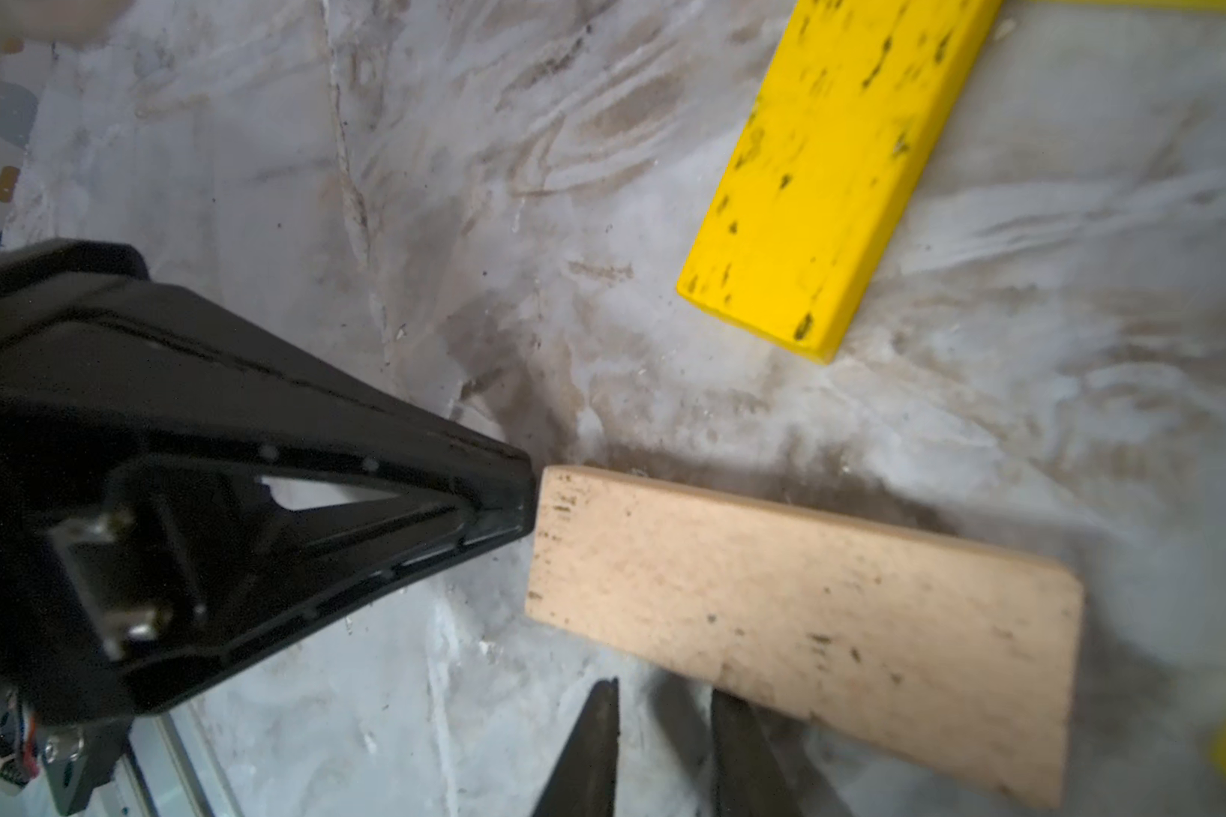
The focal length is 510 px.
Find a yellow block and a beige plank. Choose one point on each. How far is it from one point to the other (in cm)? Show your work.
Yellow block: at (884, 37), depth ≈ 8.0 cm
Beige plank: at (904, 637), depth ≈ 7.2 cm
Difference in the image plane ≈ 8.6 cm
Depth difference = 8.0 - 7.2 = 0.8 cm
Distance = √(difference in the image plane² + depth difference²) = √(8.6² + 0.8²) = 8.6 cm
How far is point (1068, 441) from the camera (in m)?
0.078
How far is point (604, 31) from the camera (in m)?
0.124
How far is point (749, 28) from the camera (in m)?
0.107
